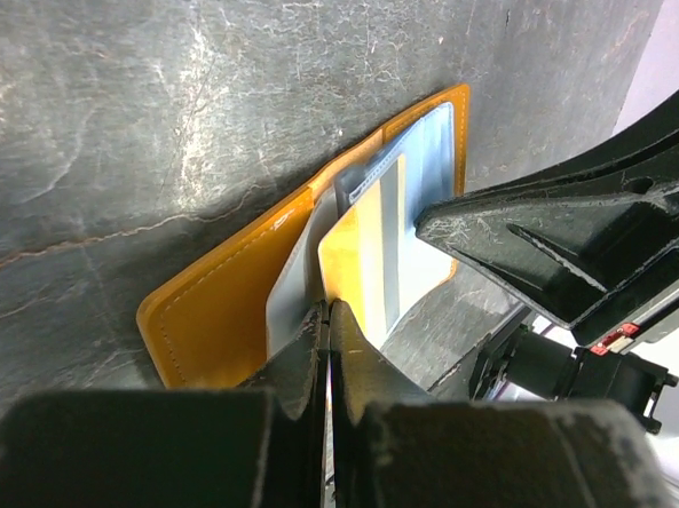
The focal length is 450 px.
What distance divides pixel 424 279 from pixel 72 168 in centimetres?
16.4

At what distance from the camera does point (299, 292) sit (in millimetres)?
135

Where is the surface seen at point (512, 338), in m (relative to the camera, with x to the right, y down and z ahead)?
(0.187, 0.091, 0.486)

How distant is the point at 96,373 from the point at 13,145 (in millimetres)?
53

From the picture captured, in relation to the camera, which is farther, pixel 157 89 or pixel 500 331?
pixel 500 331

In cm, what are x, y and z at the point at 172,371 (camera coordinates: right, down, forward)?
(-4.2, 3.0, 11.2)

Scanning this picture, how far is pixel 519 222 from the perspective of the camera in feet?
0.586

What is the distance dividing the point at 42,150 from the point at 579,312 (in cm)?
19.5

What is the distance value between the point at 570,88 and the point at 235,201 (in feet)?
1.105

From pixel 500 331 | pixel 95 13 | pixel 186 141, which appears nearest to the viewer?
pixel 95 13

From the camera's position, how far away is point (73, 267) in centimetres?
8.8

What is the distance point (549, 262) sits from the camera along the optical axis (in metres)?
0.191

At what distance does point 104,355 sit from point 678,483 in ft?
2.643

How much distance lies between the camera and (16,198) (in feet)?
0.249

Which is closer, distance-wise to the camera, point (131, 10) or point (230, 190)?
point (131, 10)

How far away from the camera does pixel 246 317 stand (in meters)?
0.128

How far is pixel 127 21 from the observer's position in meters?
0.080

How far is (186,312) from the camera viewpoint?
111 millimetres

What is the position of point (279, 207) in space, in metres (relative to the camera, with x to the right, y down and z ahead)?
(-0.017, -0.013, 0.127)

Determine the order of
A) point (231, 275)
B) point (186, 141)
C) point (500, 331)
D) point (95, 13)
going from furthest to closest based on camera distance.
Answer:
point (500, 331)
point (231, 275)
point (186, 141)
point (95, 13)

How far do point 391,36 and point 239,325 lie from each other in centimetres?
10.2

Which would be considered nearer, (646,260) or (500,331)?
(646,260)

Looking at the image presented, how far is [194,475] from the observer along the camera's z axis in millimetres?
30
